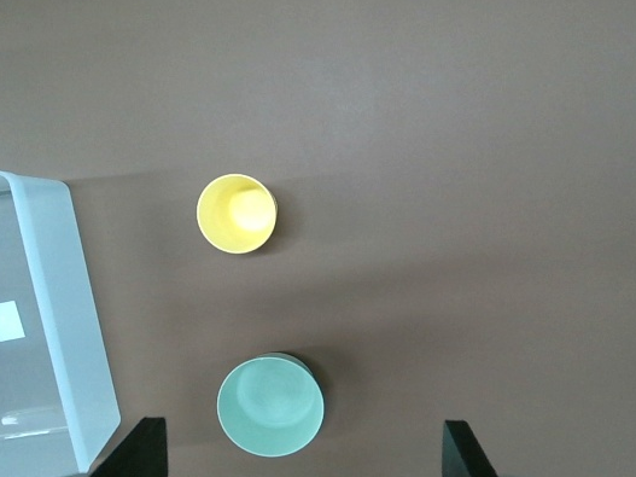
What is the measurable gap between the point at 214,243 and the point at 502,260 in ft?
1.056

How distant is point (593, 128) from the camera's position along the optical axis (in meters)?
0.498

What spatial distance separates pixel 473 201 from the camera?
51.9cm

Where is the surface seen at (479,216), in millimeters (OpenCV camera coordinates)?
(183, -24, 521)

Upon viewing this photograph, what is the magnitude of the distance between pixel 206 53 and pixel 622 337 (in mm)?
575

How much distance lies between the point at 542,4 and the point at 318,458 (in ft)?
1.911

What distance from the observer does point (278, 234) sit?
0.538 meters

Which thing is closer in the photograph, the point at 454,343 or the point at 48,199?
the point at 48,199

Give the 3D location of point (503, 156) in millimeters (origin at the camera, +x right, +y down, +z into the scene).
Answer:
(205, -90, 509)

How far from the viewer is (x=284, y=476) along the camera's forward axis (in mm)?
591

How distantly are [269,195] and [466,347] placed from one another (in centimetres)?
29.3

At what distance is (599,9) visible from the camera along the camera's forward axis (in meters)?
0.479

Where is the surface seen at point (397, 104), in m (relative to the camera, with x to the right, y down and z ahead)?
(0.086, -0.145, 0.506)

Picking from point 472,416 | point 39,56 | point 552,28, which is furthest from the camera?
point 472,416

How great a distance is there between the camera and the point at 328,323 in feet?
1.816

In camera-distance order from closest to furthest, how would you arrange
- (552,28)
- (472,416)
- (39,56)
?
(552,28)
(39,56)
(472,416)

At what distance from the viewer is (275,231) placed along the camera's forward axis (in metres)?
0.538

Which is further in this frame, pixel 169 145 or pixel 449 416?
pixel 449 416

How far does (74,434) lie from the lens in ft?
1.577

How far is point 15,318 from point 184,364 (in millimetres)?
207

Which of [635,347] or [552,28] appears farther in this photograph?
[635,347]

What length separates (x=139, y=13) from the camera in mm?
506

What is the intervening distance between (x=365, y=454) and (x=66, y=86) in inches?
21.82
